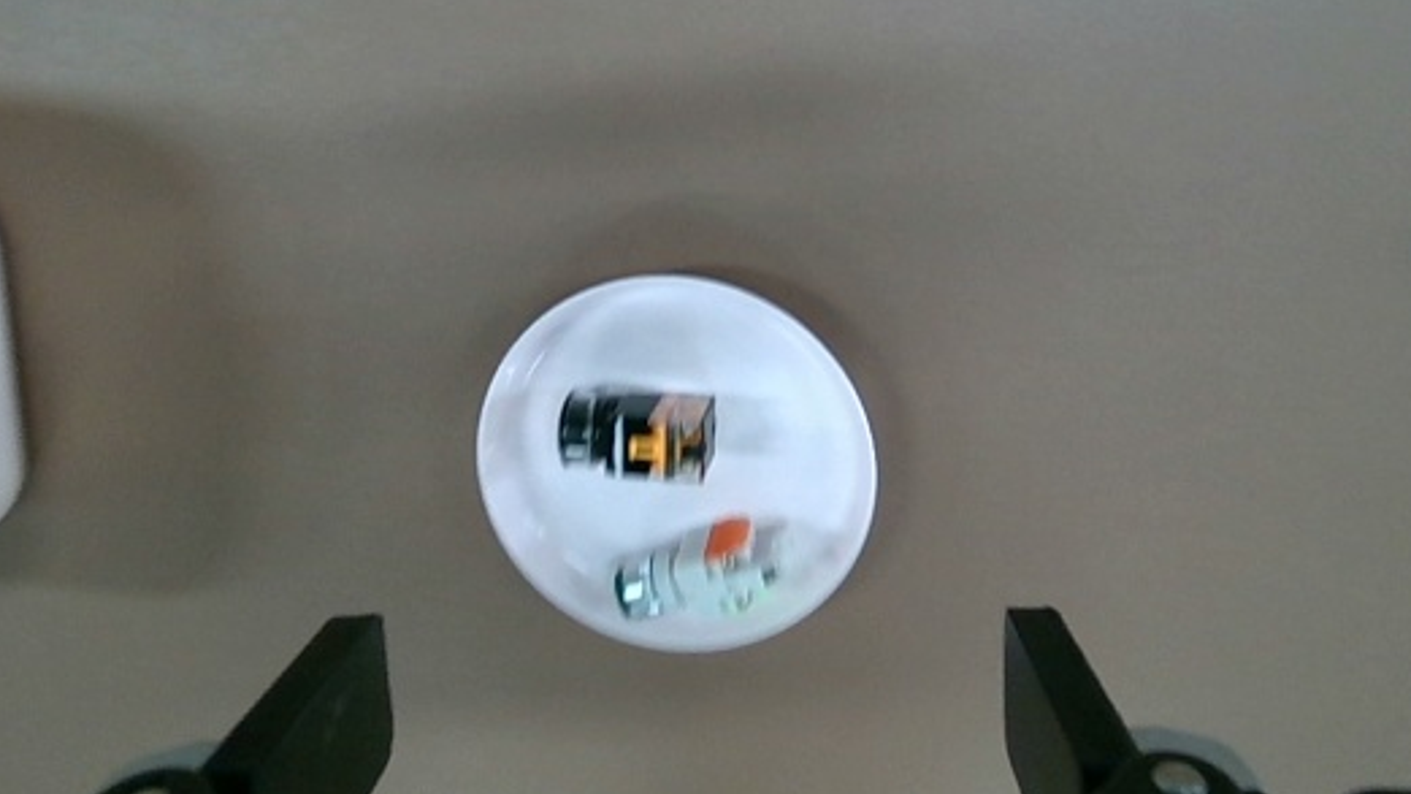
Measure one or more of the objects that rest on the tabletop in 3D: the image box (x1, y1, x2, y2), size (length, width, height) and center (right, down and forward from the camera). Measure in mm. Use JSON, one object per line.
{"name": "white round plate", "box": [479, 276, 877, 650], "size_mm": [181, 176, 18], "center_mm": [-14, 31, 499]}

